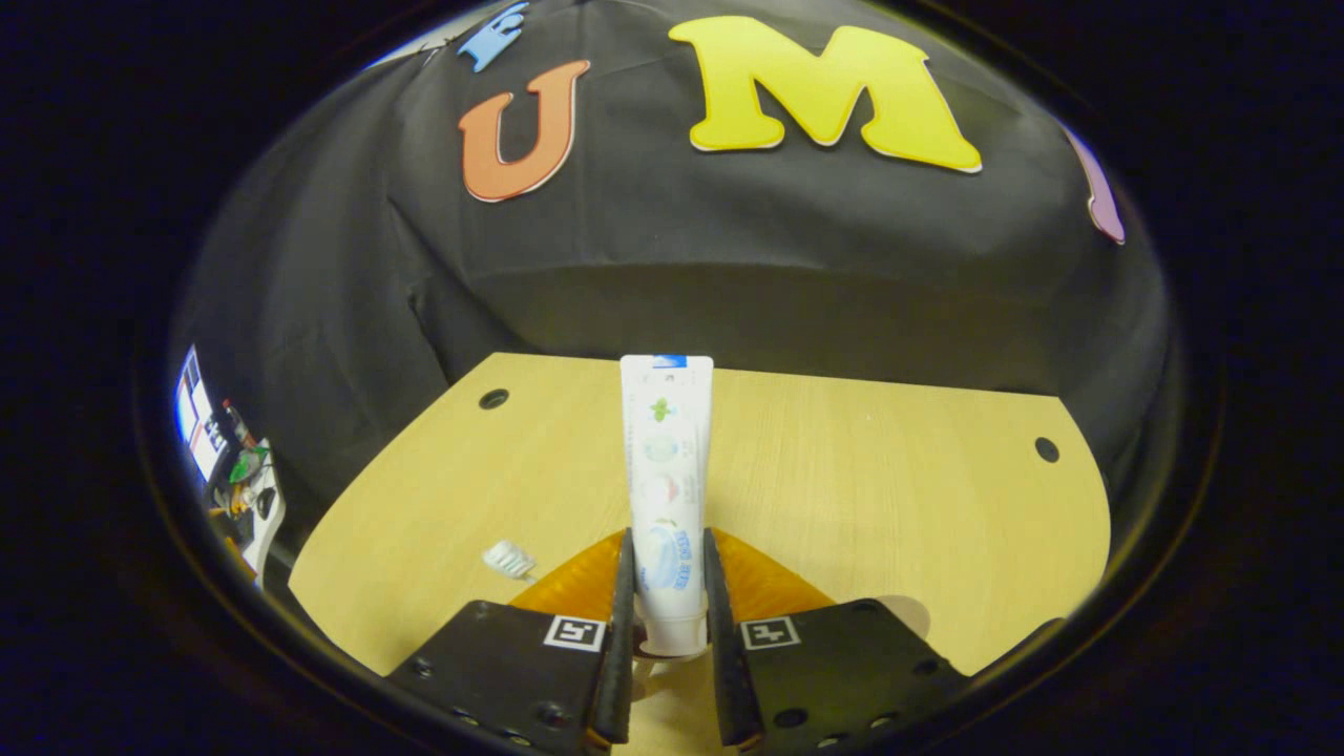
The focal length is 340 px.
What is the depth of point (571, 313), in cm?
50.2
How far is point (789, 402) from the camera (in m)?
0.405
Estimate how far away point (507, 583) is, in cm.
22.2
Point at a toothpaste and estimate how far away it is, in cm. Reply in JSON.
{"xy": [667, 494], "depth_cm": 11.6}
